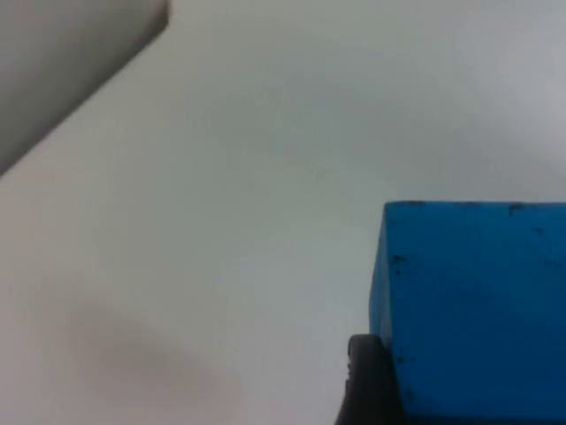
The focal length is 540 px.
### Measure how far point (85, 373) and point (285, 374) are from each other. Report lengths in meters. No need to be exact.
0.10

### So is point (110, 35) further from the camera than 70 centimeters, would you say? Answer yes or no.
no

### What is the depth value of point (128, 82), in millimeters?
359

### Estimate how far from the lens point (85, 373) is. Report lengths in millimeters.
272

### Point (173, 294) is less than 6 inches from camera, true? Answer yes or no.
no

